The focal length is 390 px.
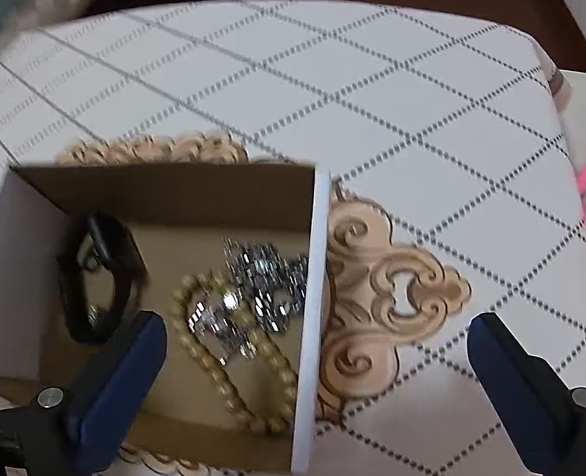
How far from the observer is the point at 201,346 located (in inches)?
7.75

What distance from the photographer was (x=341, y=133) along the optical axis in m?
0.239

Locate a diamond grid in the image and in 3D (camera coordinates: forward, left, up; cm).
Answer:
(319,84), at (25.5, -1.8, 10.8)

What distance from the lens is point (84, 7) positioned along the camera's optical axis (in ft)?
1.491

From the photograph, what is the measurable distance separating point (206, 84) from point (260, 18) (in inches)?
3.24

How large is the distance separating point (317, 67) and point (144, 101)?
13.3 centimetres

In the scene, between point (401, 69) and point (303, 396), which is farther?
point (401, 69)

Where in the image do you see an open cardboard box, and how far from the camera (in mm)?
(169, 190), 182 mm

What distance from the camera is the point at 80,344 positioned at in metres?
0.203

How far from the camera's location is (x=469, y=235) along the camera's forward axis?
0.689ft

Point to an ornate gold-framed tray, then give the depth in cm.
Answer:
(401, 290), 20.3 cm

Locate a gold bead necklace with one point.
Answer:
[219, 378]

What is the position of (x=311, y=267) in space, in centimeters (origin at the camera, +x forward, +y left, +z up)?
(13.9, -0.6, -1.1)

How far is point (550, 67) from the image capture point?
0.305 m

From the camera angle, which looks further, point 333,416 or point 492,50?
point 492,50

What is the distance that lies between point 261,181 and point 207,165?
0.082ft

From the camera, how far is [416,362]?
0.190 meters

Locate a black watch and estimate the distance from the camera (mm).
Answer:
[101,278], 216 mm

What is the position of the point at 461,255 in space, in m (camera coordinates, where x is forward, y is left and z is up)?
(0.206, -0.096, -0.011)

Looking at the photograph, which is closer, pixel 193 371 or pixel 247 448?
pixel 247 448

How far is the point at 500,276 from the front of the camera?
0.200 m
